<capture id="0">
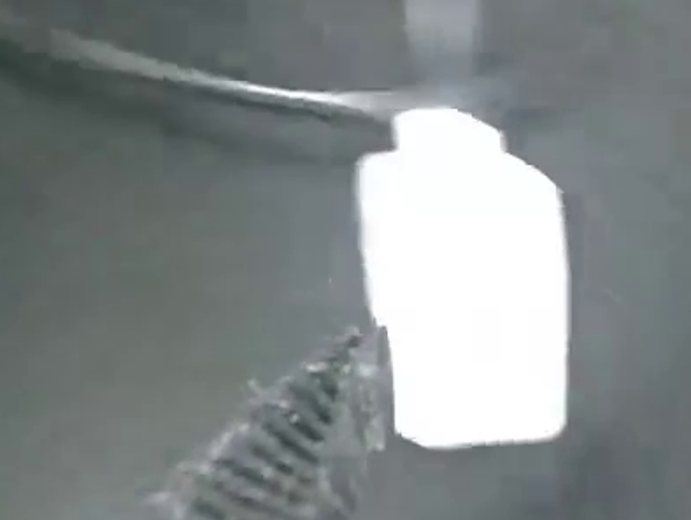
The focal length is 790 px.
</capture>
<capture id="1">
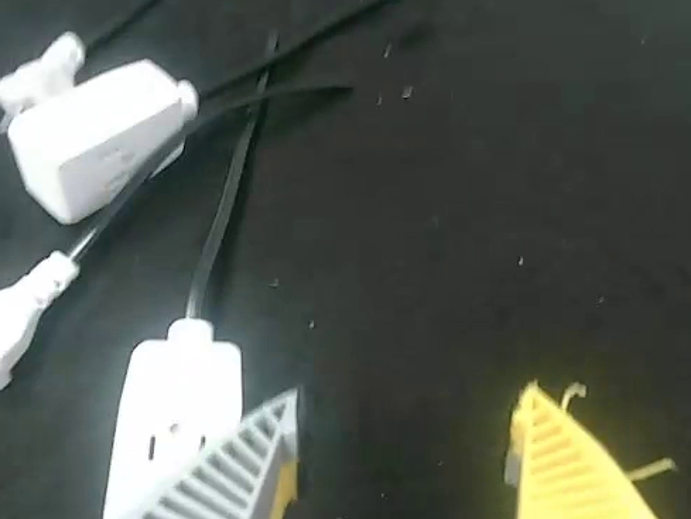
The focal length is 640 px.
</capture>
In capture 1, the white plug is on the left.
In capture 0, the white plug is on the right.
